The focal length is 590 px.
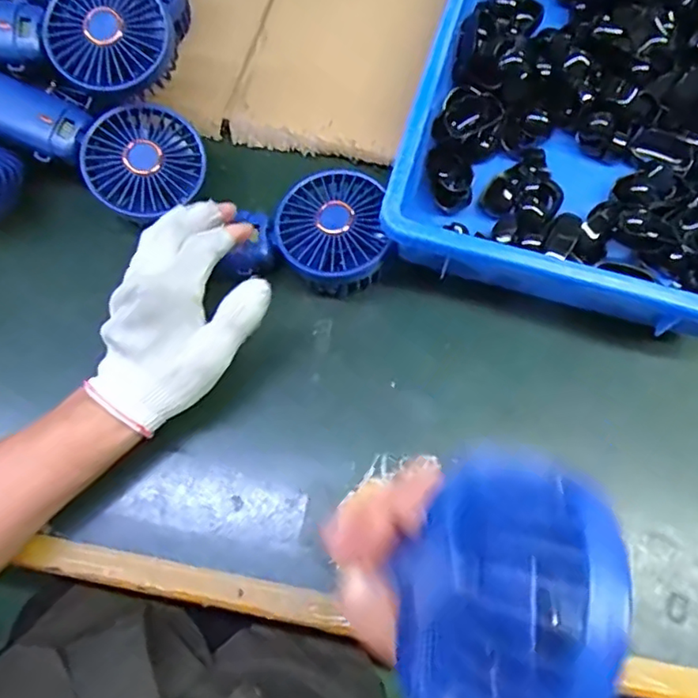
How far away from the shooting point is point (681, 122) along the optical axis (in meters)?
0.430

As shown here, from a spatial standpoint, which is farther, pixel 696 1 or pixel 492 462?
pixel 696 1

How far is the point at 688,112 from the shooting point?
0.427m

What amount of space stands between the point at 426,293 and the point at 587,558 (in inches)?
11.79

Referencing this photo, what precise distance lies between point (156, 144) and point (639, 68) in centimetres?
36.1

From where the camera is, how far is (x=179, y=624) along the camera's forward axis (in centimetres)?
45.2

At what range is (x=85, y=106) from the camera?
44.1 centimetres

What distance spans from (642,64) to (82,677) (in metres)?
0.581

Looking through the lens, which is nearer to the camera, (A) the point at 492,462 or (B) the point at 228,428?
(A) the point at 492,462

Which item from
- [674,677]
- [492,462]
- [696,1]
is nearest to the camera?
[492,462]

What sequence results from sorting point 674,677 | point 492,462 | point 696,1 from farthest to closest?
1. point 696,1
2. point 674,677
3. point 492,462

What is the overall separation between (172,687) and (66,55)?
45.2 centimetres

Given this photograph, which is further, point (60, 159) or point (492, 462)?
point (60, 159)

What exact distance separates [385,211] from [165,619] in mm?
338

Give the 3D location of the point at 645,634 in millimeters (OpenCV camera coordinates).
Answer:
(178, 171, 357)

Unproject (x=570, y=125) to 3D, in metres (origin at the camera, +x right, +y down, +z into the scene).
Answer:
(0.173, -0.175, 0.450)

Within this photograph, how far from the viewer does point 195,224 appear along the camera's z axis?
15.11 inches

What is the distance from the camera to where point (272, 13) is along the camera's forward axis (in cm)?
52.8

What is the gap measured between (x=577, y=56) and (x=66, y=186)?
0.421m

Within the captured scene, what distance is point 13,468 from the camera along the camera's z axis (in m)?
0.350

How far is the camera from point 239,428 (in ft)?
1.355

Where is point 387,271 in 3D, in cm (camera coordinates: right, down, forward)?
(2.9, -5.9, 43.8)

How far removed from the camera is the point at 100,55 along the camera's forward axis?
408 mm
